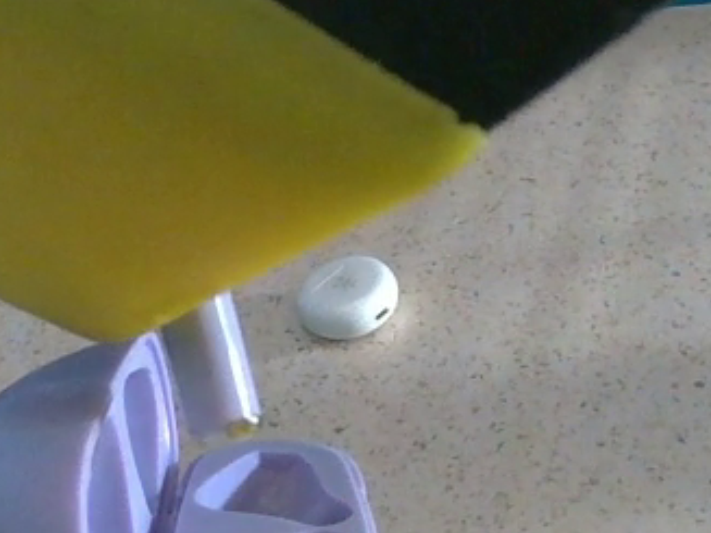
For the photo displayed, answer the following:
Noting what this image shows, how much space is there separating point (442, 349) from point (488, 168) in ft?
0.476

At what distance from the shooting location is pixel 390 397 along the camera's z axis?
37.3cm

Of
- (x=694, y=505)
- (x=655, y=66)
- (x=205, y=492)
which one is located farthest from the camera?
(x=655, y=66)

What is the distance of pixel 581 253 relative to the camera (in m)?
0.421

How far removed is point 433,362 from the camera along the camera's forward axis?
1.259ft

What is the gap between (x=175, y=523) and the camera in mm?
78

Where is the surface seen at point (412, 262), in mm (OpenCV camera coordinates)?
(28, -2, 445)

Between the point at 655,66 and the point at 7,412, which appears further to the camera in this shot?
the point at 655,66

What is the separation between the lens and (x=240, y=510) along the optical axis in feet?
0.287

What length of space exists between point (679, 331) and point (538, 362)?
5.8 centimetres

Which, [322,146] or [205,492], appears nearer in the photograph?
[322,146]

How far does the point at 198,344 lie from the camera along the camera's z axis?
0.066 meters

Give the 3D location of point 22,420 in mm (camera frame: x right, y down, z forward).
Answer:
(-27, 13, 67)

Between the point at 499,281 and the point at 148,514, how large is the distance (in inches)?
13.87

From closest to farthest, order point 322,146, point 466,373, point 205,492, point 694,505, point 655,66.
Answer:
1. point 322,146
2. point 205,492
3. point 694,505
4. point 466,373
5. point 655,66

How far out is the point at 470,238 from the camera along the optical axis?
1.472 ft

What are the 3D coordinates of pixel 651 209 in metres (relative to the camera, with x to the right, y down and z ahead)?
(0.144, -0.027, 0.434)

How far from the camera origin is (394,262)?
1.470 ft

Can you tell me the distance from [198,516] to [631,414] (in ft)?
0.948

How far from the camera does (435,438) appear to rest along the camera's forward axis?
1.146 feet

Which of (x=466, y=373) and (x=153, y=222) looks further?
(x=466, y=373)

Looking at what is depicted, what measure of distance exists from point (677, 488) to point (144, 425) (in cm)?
27.0

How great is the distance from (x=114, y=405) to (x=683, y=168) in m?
0.430
